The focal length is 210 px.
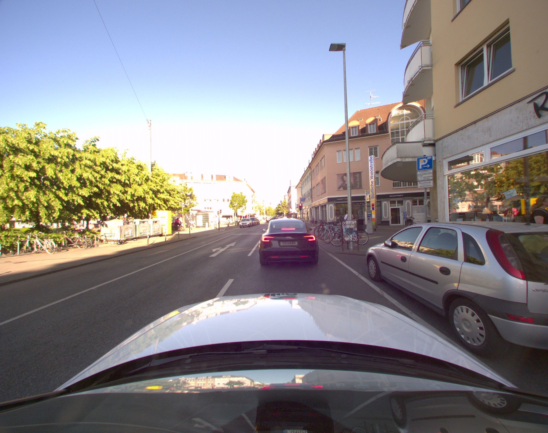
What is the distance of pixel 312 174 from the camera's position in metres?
38.9

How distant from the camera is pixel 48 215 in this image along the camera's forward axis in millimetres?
10858

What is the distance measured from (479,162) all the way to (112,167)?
2003 cm

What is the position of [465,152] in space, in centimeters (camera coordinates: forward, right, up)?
(723, 663, 218)

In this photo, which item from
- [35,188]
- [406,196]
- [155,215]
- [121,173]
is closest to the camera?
[35,188]

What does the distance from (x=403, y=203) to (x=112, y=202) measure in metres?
28.6

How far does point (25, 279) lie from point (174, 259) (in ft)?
13.2

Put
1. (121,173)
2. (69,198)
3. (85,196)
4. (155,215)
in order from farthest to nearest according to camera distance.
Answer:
(155,215) > (121,173) > (85,196) > (69,198)

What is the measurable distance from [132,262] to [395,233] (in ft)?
29.7

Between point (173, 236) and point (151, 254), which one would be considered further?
point (173, 236)

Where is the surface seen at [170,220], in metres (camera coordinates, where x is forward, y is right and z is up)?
(20.27, -10.60, -0.48)

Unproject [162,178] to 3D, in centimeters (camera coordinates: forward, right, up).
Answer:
(2018, -1139, 355)

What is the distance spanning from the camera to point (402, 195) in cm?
2411

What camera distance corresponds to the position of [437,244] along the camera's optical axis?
2953 mm

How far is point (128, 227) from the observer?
48.5 ft

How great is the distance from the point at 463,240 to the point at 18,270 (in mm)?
12091

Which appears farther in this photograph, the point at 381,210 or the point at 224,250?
the point at 381,210

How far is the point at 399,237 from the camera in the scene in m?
3.95

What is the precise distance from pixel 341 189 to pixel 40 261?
26.2m

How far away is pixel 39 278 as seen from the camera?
6229mm

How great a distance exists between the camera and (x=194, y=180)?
257 ft

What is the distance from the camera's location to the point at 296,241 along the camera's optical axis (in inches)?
230
